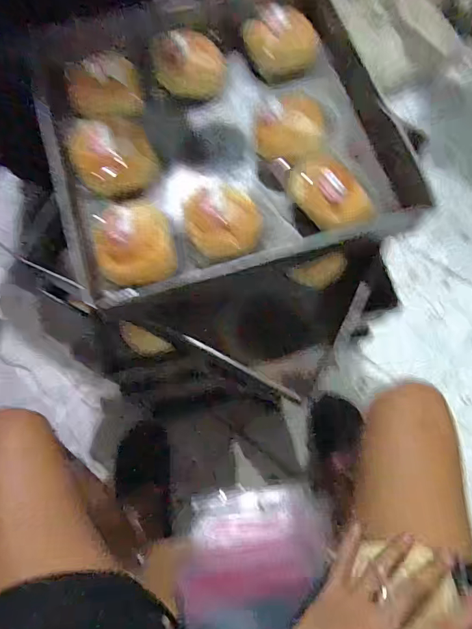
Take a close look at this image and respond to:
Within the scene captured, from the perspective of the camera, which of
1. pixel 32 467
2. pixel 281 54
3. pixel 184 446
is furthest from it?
pixel 184 446

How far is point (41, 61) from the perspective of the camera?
0.591m

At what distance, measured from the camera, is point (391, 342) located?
42.05 inches

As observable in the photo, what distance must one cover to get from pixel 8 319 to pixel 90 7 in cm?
72.5

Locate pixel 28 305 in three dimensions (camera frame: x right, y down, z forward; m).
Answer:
(-0.498, -0.023, 1.068)

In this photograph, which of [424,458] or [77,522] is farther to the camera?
[77,522]

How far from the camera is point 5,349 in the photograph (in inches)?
41.74

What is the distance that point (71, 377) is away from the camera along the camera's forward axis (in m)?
1.058

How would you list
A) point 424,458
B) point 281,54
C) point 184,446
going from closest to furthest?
point 424,458
point 281,54
point 184,446

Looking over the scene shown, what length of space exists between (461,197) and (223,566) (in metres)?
1.139

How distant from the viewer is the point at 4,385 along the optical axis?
103.7cm

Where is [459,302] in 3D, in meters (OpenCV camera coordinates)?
(0.539, -0.029, 1.075)

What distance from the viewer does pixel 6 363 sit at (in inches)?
41.19

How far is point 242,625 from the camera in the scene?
471 millimetres

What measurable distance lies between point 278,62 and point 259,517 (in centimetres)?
60.8

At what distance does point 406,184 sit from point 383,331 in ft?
1.371

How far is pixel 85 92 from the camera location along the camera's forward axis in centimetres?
59.0

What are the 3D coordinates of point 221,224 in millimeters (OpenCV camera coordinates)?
(-18, -108, 534)

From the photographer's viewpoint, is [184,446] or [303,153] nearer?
[303,153]

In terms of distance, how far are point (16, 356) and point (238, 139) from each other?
760 mm

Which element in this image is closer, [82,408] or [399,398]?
[399,398]

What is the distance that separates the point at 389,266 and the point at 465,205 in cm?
32.7

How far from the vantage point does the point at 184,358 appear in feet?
3.291
